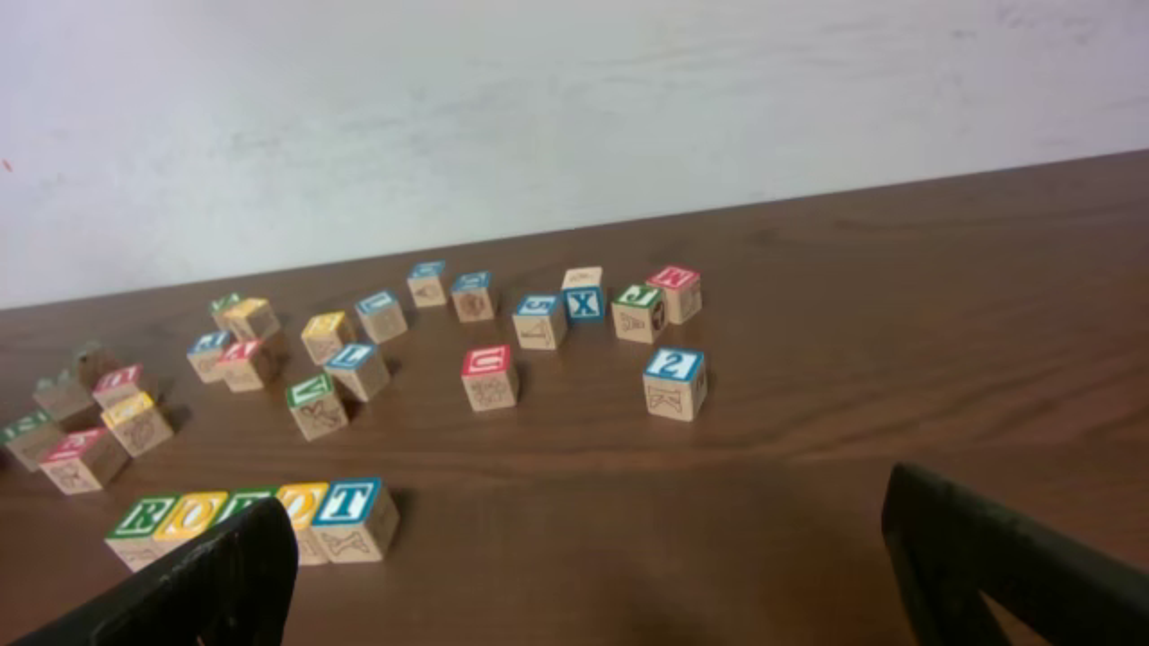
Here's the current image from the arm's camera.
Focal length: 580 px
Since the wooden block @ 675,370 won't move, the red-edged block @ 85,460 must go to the right in the image to meet it.
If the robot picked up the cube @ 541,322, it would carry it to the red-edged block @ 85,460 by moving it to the left in the frame.
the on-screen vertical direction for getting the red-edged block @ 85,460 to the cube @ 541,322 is up
